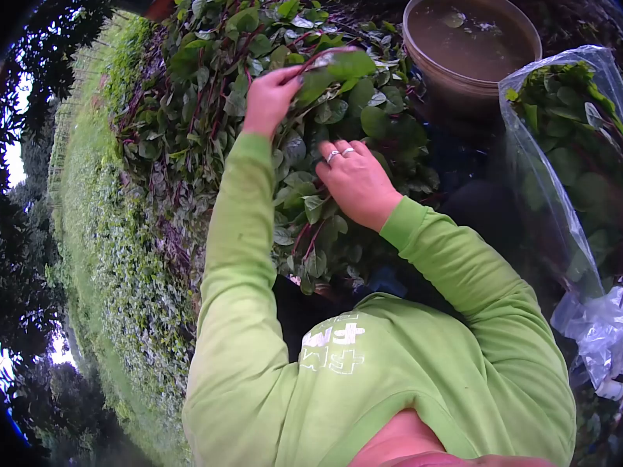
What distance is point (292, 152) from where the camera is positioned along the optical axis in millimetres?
489

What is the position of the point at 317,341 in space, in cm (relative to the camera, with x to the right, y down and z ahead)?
(0.6, 13.9, 28.5)

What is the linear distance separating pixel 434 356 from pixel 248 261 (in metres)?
0.27

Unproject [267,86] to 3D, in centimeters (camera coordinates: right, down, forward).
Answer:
(-6.9, -21.6, 30.2)

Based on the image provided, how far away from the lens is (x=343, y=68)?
337 millimetres

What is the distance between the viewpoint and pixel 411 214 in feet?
0.92

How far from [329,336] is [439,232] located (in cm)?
18.8

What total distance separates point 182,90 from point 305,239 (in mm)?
598

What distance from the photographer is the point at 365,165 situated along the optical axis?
0.32 meters

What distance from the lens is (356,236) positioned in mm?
649

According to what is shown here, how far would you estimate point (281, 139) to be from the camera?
1.604 feet

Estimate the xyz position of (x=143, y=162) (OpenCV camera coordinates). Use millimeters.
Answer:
(-672, -275, 746)

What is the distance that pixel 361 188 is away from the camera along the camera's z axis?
31.0 cm

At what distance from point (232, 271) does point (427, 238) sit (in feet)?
0.84

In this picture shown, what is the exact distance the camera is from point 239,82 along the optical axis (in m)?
0.43

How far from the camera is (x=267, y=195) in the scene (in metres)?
0.35

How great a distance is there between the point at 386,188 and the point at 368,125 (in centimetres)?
18.3
